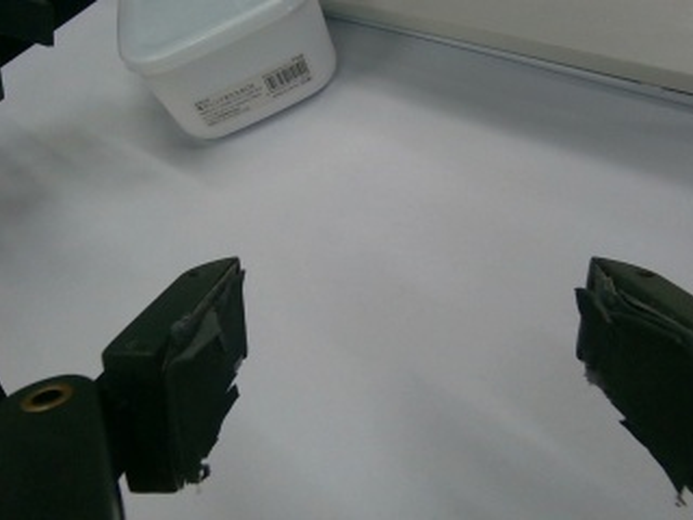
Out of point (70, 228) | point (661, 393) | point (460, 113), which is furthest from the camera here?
point (70, 228)

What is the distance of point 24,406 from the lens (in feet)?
0.214

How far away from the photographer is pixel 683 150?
191 millimetres

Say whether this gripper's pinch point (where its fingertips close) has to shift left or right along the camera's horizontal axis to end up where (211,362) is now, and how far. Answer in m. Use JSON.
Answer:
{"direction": "left", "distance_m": 0.038}

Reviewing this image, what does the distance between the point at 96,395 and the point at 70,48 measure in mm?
466

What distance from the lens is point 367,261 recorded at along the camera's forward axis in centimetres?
21.3

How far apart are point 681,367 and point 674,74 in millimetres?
188

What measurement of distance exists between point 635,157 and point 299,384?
0.172 metres

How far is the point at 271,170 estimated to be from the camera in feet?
0.869

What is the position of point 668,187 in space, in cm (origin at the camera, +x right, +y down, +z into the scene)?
(13.1, -3.0, 18.4)

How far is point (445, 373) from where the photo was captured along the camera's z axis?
0.571ft

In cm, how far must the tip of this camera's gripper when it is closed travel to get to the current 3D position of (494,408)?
7.6

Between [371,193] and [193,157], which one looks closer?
[371,193]

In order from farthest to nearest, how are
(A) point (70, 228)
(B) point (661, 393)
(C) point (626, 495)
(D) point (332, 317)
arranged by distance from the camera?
(A) point (70, 228) > (D) point (332, 317) > (C) point (626, 495) > (B) point (661, 393)

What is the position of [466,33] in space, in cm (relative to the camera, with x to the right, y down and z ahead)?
(6.8, -12.7, 26.0)

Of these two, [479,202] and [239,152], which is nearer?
[479,202]

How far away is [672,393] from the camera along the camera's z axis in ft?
0.228

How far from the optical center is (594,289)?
9.1 cm

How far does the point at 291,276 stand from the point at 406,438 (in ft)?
0.299

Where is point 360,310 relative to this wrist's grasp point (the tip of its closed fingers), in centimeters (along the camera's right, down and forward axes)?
(-0.9, 1.3, 8.8)

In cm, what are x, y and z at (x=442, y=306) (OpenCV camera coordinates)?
(3.9, 1.9, 18.9)

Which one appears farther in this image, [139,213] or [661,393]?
[139,213]

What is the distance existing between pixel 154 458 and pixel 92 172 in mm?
296

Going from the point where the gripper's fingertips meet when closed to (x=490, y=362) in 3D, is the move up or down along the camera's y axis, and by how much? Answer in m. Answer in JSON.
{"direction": "down", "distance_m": 0.030}

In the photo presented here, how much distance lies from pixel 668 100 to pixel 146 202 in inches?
10.95

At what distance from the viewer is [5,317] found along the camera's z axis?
265 mm

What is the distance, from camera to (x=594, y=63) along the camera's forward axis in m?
0.219
